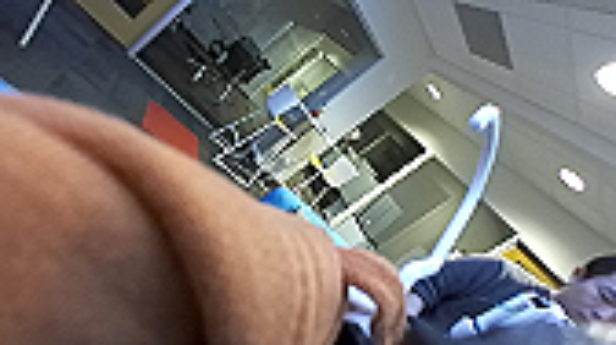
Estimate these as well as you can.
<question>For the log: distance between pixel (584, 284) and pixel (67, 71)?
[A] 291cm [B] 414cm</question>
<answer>A</answer>
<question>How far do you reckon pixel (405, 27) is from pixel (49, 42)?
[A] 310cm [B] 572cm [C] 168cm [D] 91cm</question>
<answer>A</answer>
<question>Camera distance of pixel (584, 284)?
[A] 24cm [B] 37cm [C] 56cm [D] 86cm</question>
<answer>D</answer>
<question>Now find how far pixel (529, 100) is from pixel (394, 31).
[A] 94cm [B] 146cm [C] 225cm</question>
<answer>B</answer>
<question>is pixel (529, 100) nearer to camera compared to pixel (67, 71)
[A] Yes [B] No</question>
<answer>B</answer>
